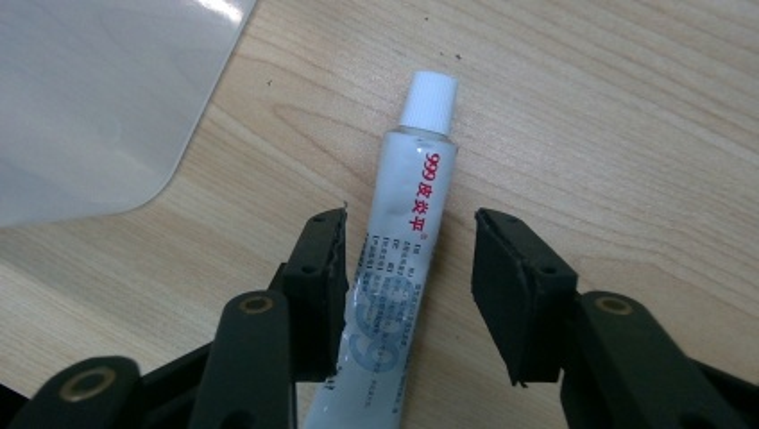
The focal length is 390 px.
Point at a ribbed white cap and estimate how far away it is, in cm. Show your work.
Position in the image: (428, 111)
Opposite edges: (423, 130), (436, 74)
Size in the image = √((436 − 423)² + (130 − 74)²) = 57 px
Real size ≈ 1.6 cm
Depth = focal length × real size ÷ size in the image = 390 × 1.6 ÷ 57 = 10.9 cm
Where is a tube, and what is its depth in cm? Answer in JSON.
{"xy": [358, 397], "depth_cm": 11.9}
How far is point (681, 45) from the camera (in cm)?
11.9
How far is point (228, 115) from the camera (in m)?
0.13
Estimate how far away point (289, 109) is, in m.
0.13
